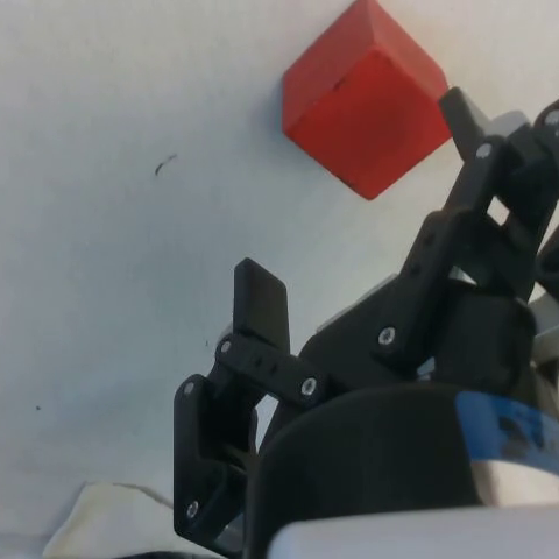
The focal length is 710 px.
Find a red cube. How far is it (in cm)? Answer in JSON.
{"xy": [365, 98], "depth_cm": 26.2}
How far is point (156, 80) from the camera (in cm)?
31.7
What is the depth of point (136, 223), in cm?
37.0
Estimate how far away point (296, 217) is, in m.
0.363
